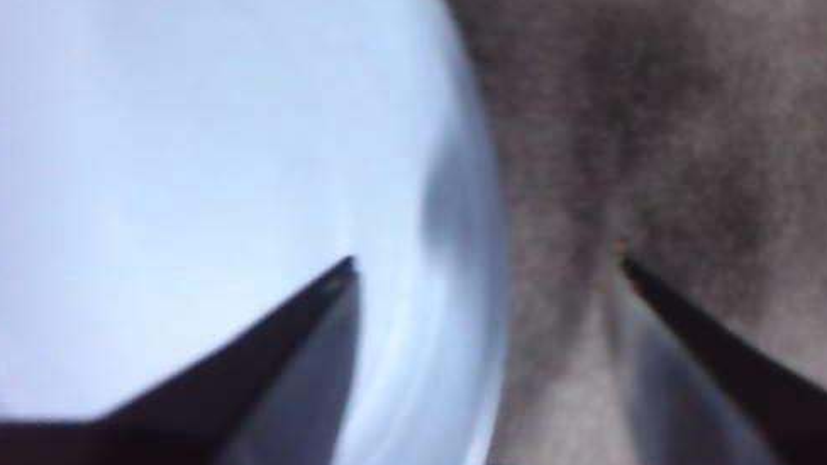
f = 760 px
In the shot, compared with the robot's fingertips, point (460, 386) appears lower.
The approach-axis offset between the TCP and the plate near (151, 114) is 0.05 meters.
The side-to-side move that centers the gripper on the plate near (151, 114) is 0.07 meters left.
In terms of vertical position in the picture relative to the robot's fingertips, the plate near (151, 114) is further up.
